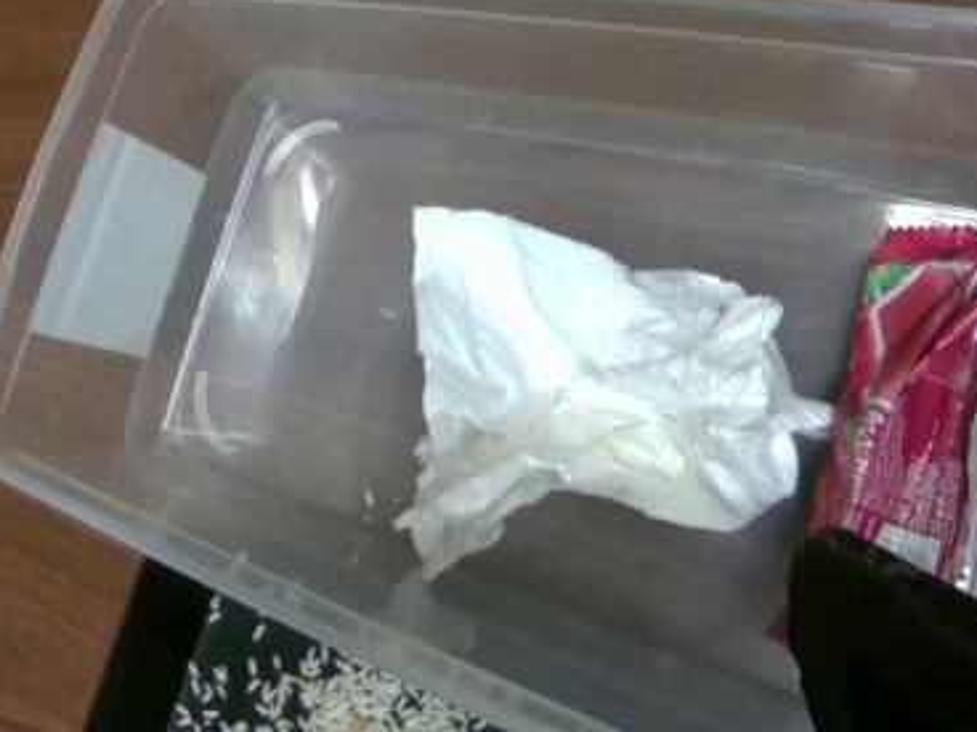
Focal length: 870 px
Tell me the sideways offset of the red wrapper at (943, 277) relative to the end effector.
Approximately 16.7 centimeters right.
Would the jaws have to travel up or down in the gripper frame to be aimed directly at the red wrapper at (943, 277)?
Move the gripper down.
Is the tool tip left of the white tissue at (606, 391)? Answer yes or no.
Yes.
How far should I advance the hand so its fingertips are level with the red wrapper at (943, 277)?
Looks like 15.5 centimeters.
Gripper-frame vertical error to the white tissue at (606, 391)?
Move the gripper 8.5 centimeters down.
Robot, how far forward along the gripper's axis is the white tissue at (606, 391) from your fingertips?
15.4 centimeters along the approach axis.
